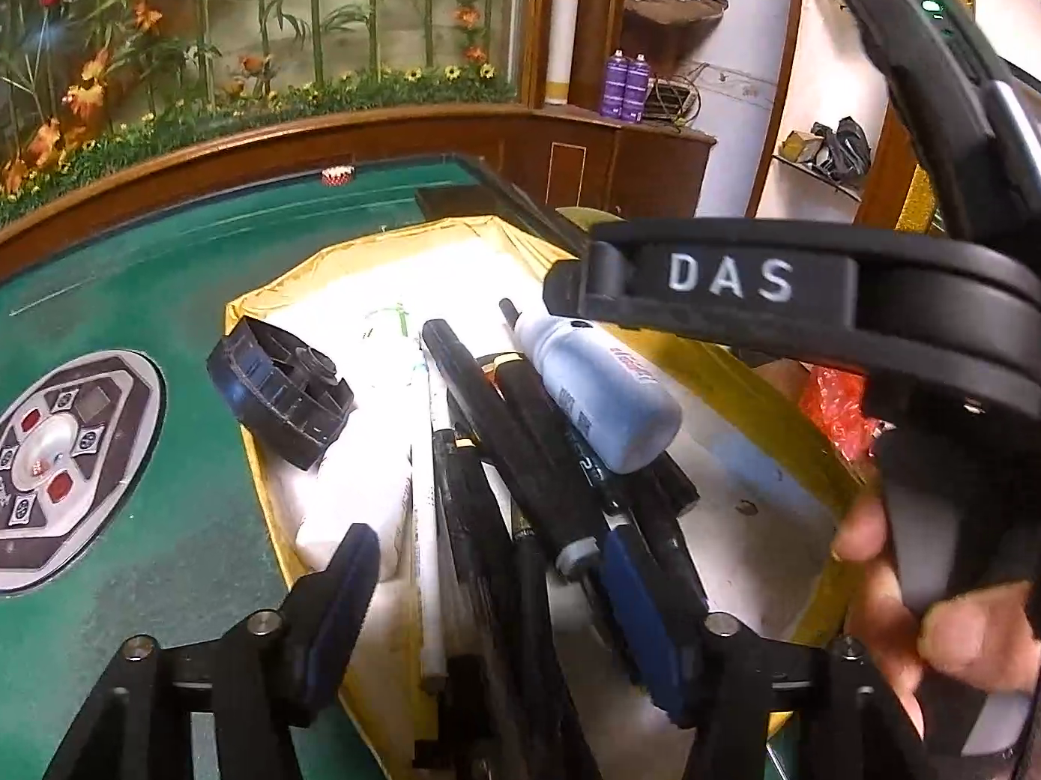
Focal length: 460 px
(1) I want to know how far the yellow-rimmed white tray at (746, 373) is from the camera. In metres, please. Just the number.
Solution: 0.180
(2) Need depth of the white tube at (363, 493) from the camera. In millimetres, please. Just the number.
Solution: 148
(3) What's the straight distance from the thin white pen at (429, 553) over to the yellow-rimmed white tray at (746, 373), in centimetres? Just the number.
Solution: 15.1
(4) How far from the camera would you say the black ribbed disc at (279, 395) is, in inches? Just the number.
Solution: 6.2
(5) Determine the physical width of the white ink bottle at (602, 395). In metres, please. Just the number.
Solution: 0.034
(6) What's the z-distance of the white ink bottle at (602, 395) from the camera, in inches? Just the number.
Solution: 6.2
